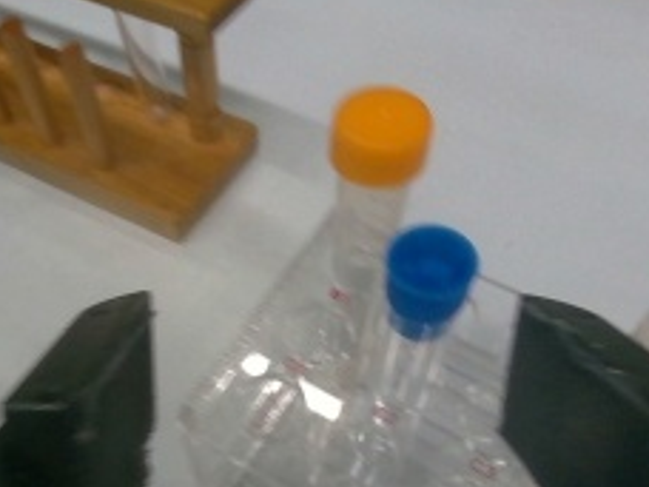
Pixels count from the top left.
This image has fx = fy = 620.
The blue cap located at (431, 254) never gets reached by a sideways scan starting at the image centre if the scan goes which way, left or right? left
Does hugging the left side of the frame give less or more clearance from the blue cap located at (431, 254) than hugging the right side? more
